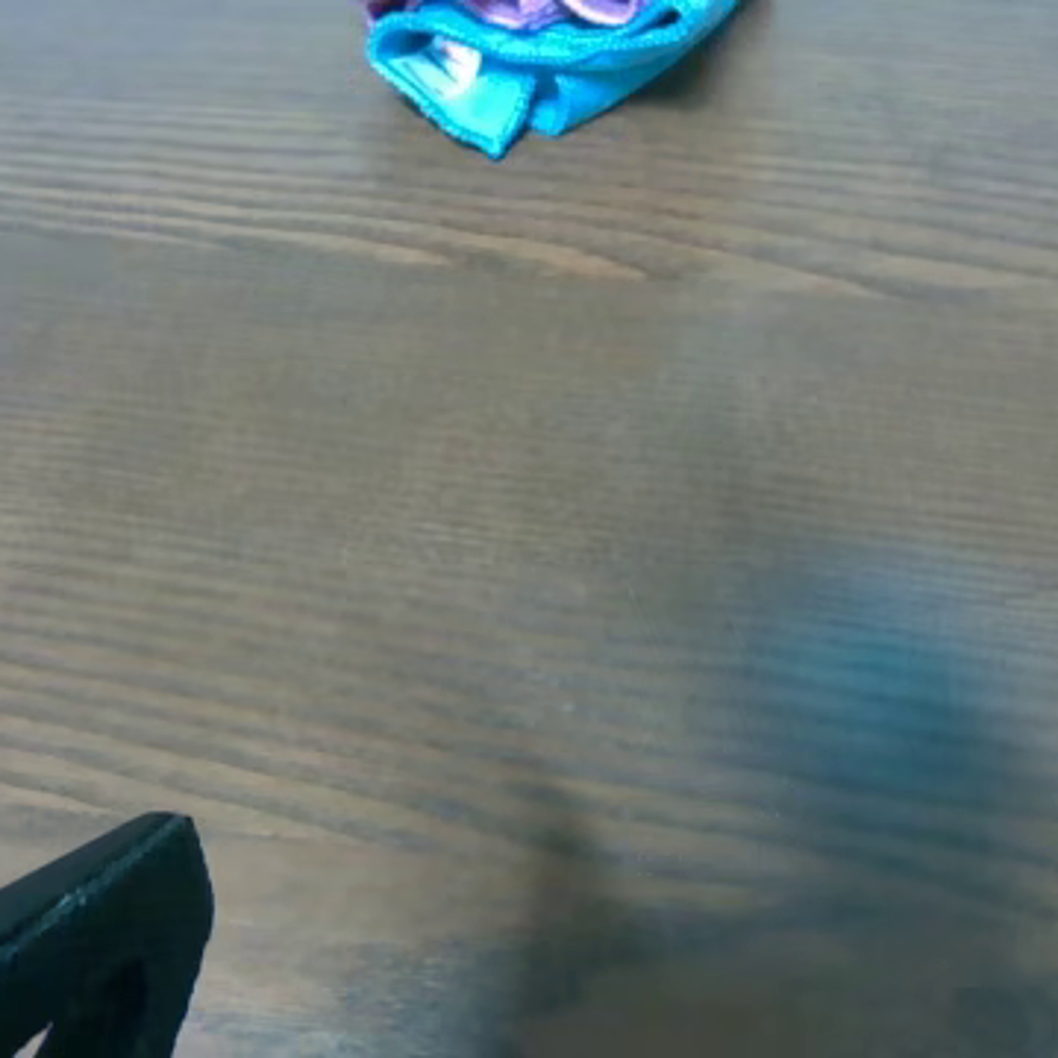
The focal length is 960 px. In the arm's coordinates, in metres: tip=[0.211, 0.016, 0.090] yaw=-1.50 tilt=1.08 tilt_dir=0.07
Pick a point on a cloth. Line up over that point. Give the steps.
Cloth: pixel (489, 77)
Where the gripper would land: (627, 1031)
Gap right in the picture ≈ -0.051 m
Gap up in the picture ≈ 0.289 m
Picture right, in the arm's axes = (cos(yaw), sin(yaw)) = (cos(-1.50), sin(-1.50)) = (0.071, -0.997)
Picture up, in the arm's axes = (-sin(yaw), cos(yaw)) = (0.997, 0.071)
Move = gap right × picture right + gap up × picture up = -0.051 × (0.071, -0.997) + 0.289 × (0.997, 0.071) = (0.285, 0.071) m
Goal = tip + move = (0.211, 0.016) + (0.285, 0.071) = (0.496, 0.087) m
Distance to move = √(0.285² + 0.071²) = 0.294 m
Lined up before moving (within 0.02 m)? 0.294 ≥ 0.02, so no
